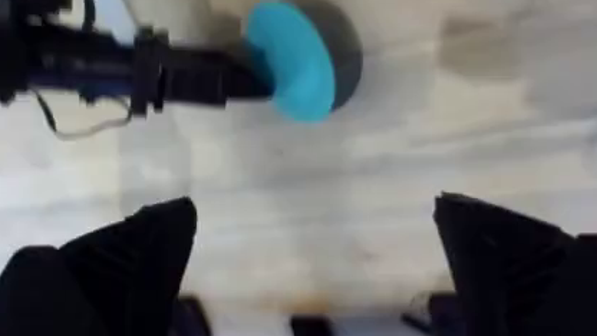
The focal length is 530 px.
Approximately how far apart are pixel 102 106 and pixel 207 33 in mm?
176

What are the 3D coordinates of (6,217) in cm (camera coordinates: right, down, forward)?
(-42.3, 7.2, 77.1)

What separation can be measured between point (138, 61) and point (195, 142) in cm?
16.9

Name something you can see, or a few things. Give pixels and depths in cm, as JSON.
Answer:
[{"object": "teal plate", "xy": [292, 61], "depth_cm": 46.5}]

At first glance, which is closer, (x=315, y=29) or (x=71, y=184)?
(x=315, y=29)

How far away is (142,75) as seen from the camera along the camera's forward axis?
1.394 feet

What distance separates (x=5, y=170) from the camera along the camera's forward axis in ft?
2.41

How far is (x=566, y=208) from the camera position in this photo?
1.431 feet

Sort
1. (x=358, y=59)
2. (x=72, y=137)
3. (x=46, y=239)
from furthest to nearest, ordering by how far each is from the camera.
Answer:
(x=46, y=239), (x=72, y=137), (x=358, y=59)

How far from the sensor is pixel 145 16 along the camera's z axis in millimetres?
550

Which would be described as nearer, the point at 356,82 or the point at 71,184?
the point at 356,82

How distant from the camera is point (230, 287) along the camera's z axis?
63.1 centimetres

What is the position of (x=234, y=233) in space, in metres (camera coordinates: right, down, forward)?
(-0.073, 0.075, 0.600)

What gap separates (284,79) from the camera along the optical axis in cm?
48.4

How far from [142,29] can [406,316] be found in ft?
1.23

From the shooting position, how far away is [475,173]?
458mm

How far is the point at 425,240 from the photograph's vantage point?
0.50 meters

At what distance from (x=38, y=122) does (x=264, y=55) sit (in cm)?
35.3
